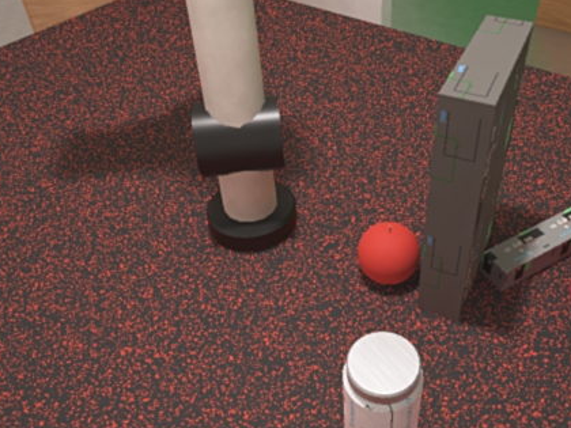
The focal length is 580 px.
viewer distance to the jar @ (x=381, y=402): 0.479 m
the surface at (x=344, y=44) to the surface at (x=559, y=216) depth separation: 0.495 m
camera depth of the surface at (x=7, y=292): 0.794 m
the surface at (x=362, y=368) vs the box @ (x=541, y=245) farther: the box @ (x=541, y=245)
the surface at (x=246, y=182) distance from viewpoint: 0.756 m
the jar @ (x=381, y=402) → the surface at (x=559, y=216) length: 0.429 m
